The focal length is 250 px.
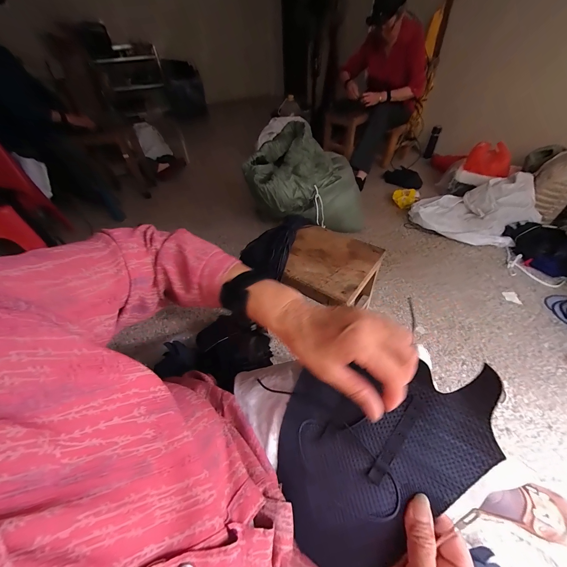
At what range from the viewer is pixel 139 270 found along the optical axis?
27.1 centimetres

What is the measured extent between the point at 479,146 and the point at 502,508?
1749mm

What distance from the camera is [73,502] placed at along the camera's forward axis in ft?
0.489

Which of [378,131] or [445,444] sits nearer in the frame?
[445,444]

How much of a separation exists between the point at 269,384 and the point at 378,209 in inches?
56.33

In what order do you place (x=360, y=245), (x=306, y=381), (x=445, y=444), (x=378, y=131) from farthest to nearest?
(x=378, y=131) > (x=360, y=245) > (x=306, y=381) > (x=445, y=444)

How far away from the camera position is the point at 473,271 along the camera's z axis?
1.146 meters

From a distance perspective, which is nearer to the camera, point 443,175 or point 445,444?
point 445,444

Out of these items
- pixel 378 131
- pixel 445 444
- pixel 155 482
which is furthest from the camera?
pixel 378 131

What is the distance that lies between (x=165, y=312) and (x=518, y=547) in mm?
1203

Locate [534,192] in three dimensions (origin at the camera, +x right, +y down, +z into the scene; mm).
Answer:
(1290, -467, 1292)

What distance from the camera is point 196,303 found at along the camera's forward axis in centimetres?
30.8

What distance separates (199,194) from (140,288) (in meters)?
1.688

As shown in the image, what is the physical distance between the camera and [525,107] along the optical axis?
160.7 cm

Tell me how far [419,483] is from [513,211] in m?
1.632

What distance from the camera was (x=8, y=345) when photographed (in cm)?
15.5

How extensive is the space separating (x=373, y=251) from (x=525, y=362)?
2.379ft

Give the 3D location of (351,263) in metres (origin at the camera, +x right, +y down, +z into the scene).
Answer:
(0.169, -0.050, 0.626)

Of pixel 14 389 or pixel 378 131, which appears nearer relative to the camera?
pixel 14 389

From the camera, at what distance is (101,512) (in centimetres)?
15.4

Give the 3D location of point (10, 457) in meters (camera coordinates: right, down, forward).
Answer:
(-0.153, 0.097, 0.141)

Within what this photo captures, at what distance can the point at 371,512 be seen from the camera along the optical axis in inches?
9.47

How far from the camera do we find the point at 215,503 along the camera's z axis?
194 mm
